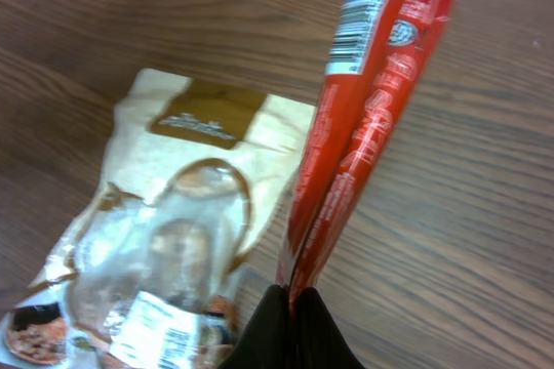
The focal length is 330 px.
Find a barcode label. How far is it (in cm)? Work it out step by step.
Location: (157, 339)
Endpoints: (124, 322), (191, 352)
Size in pixels = sqrt((191 - 124)^2 + (352 - 322)^2) = 73 px
Physical size: about 4.4 cm
Distance = focal length * physical size / size in pixels = 330 * 4.4 / 73 = 19.9 cm
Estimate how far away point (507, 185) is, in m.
0.22
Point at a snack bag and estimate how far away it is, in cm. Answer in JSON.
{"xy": [127, 308], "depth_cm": 20.0}
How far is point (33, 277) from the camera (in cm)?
24.8
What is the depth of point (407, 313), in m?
0.21
